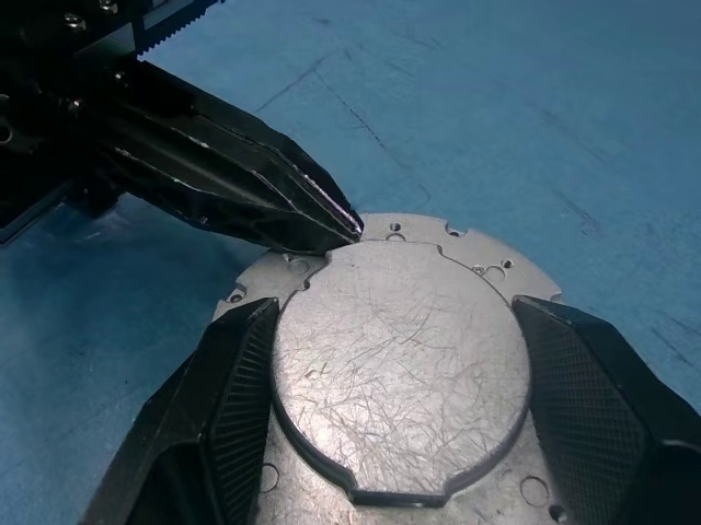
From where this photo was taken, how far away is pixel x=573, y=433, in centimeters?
7.6 centimeters
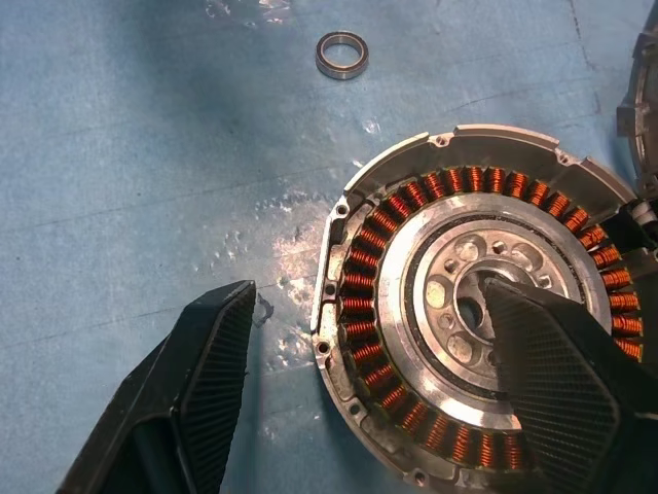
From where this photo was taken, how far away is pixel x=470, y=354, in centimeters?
10.5 centimeters
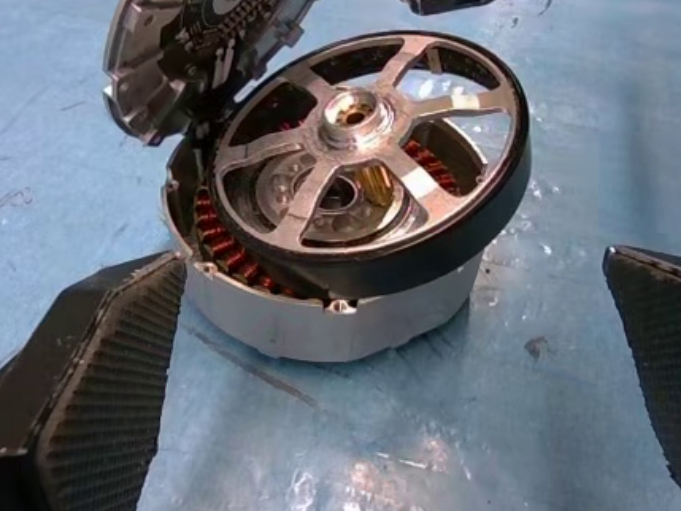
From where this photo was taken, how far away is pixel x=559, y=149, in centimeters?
23.9 centimeters
